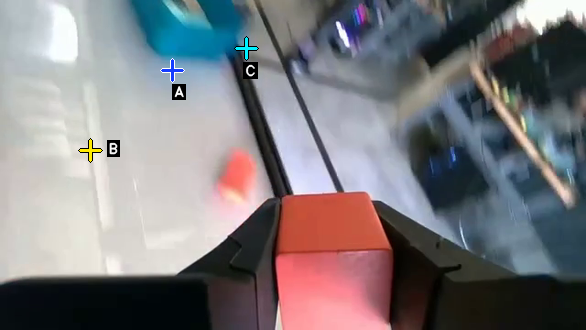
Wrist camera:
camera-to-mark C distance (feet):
7
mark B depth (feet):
1
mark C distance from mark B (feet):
6
